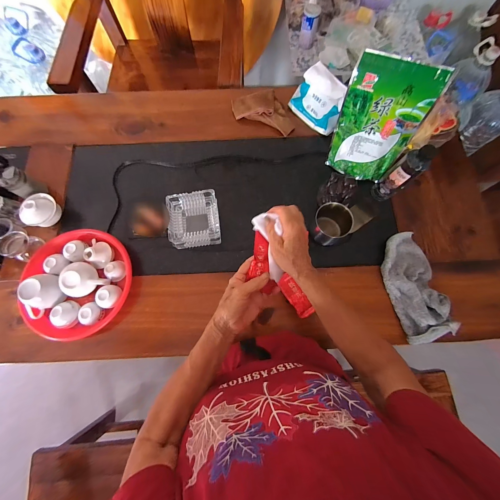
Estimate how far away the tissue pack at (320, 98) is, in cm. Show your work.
Edges: (334, 75), (306, 125)
Actual span ≈ 16.0 cm
Span in the image = √((334 − 306)² + (125 − 75)²) = 57 px
Focal length ≈ 230 px
Depth = focal length × actual span / span in the image = 230 × 16.0 / 57 = 64.6 cm
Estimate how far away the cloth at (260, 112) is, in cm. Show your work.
Edges: (231, 104), (295, 127)
Actual span ≈ 19.9 cm
Span in the image = √((295 − 231)² + (127 − 104)²) = 68 px
Depth = focal length × actual span / span in the image = 230 × 19.9 / 68 = 67.3 cm
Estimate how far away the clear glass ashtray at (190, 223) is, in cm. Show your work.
Edges: (188, 192), (195, 247)
Actual span ≈ 14.4 cm
Span in the image = √((195 − 188)² + (247 − 192)²) = 55 px
Depth = focal length × actual span / span in the image = 230 × 14.4 / 55 = 60.2 cm
